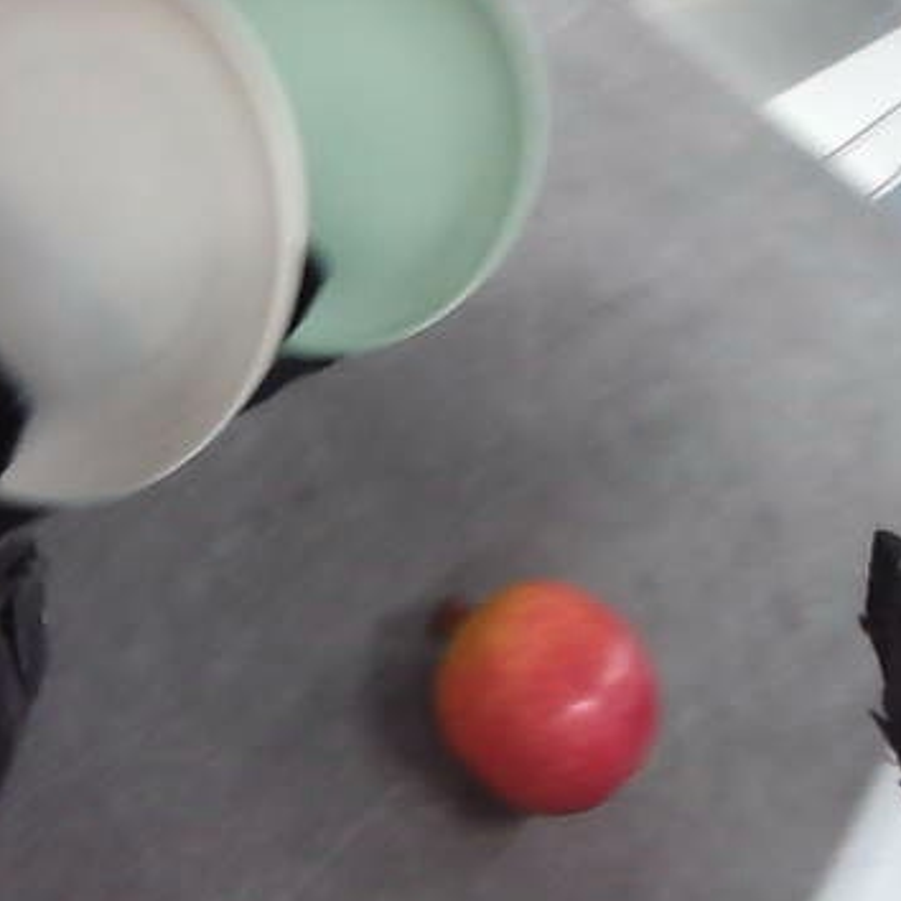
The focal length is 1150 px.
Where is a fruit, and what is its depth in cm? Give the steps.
Position in the image: (545, 678)
Endpoints: (471, 611), (623, 779)
Apparent size = √((623 - 471)² + (779 - 611)²) = 227 px
Real size ≈ 7.8 cm
Distance from the camera = focal length × real size / apparent size = 1150 × 7.8 / 227 = 39.5 cm
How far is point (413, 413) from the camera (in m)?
0.561
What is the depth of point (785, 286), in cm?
78.5
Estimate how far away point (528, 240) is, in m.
0.698
